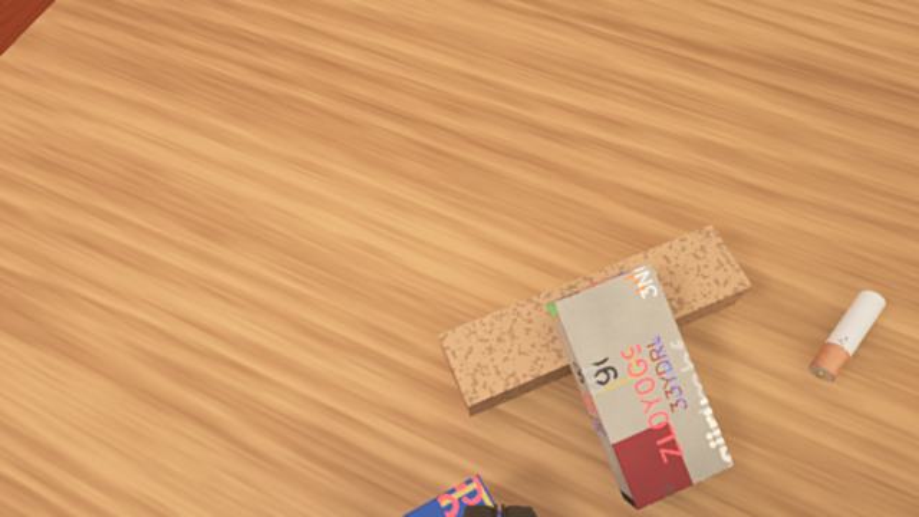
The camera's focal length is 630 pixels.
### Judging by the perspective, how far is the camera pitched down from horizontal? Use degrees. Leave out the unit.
65

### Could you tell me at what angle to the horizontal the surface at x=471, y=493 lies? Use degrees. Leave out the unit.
22

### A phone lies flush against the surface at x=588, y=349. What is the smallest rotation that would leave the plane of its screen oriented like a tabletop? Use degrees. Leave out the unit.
22

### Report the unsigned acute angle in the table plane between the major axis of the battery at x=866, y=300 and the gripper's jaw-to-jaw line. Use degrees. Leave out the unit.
49

